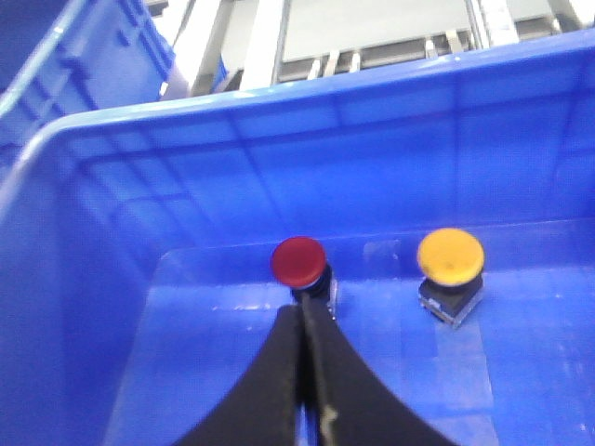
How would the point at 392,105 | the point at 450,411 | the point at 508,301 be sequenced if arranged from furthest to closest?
the point at 508,301 > the point at 450,411 > the point at 392,105

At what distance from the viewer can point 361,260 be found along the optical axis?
1.255 feet

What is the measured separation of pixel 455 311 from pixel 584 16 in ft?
1.324

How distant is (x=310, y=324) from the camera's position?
0.325 feet

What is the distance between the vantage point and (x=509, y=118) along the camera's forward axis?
0.282m

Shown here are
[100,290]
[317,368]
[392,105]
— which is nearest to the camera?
[317,368]

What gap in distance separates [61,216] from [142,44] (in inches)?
12.58

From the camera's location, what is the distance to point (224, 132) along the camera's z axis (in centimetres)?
30.8

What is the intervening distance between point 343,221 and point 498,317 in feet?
0.441

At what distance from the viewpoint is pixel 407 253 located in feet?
1.234

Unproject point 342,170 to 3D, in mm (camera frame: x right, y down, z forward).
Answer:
(34, -30, 329)

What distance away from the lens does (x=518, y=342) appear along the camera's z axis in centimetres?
31.8

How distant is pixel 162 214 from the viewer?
391 mm

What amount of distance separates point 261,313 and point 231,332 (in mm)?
28

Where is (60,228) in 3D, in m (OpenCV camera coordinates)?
(-0.165, 0.011, 0.325)

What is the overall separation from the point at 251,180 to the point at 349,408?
0.284 meters

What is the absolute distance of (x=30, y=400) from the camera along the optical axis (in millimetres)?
286

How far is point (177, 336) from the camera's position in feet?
1.265

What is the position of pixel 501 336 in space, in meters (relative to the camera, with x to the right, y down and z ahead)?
(0.145, 0.087, 0.323)

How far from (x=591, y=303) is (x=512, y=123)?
142 mm

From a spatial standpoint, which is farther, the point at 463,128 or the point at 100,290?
the point at 100,290

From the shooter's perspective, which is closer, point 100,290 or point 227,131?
point 227,131

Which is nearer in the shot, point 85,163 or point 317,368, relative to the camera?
point 317,368
